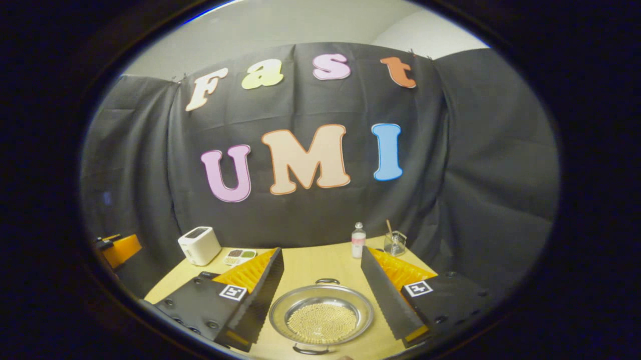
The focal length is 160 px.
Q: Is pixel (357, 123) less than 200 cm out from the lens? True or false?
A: true
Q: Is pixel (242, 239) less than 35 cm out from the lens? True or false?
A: false
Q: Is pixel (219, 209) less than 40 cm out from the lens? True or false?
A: false
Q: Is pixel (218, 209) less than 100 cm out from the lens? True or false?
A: true
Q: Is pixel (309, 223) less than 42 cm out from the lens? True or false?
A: false
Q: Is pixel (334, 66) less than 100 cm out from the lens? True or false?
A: true
